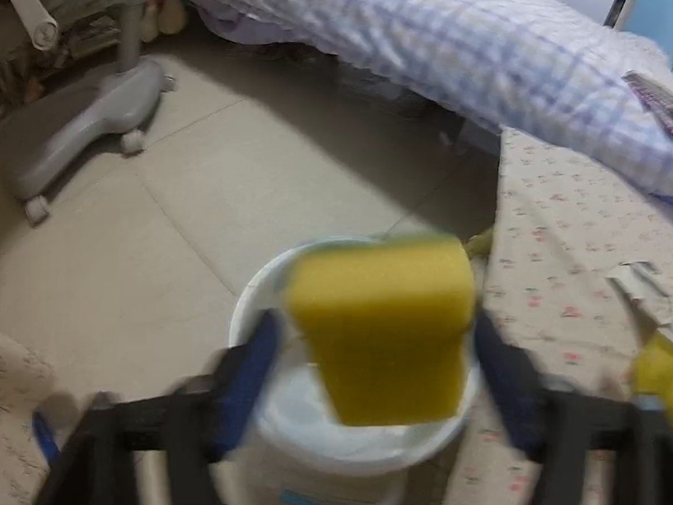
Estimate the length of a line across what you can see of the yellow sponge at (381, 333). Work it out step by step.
Actual span ≈ 5.1 cm
Opposite edges: (307, 342), (470, 324)
Span in pixels = √((470 - 307)² + (342 - 324)²) = 164 px
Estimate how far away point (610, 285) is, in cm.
29.2
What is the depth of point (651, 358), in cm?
20.8
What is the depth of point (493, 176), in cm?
88.6
